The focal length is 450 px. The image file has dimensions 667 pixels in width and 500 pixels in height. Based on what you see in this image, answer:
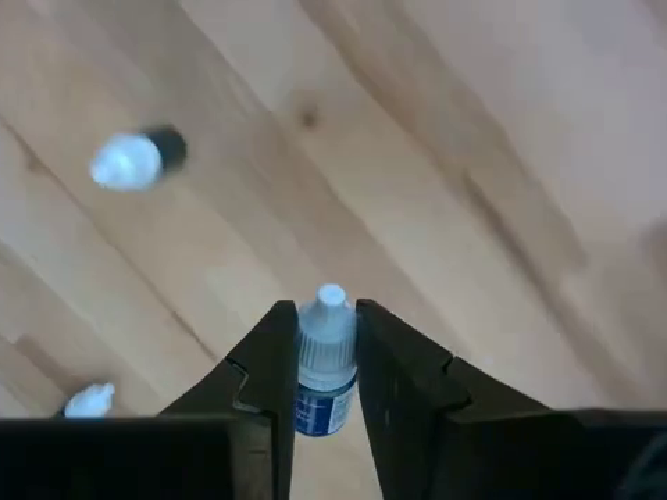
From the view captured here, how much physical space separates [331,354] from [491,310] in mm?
114

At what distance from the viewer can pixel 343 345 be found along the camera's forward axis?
0.098 metres

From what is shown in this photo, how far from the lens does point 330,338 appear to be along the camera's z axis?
0.317 ft

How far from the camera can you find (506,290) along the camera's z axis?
0.188 metres

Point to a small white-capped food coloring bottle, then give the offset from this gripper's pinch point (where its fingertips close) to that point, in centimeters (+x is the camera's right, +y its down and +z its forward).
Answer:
[323,364], offset (-0.2, 0.7, -1.1)

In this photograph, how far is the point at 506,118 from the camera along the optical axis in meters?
0.165

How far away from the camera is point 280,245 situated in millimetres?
187

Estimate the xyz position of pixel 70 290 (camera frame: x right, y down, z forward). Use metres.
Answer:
(-0.124, 0.019, 0.201)

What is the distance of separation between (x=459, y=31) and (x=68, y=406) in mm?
235

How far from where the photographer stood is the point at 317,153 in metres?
0.172

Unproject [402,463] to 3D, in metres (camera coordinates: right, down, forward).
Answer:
(0.011, 0.035, 0.075)

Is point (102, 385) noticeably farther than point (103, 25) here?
Yes

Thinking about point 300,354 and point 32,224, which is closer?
point 300,354

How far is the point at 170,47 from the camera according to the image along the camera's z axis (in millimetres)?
161

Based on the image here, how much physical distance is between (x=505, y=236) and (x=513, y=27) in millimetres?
74

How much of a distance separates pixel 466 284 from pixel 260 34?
0.124 meters

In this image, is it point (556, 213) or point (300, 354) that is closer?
point (300, 354)

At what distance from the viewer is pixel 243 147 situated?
173mm
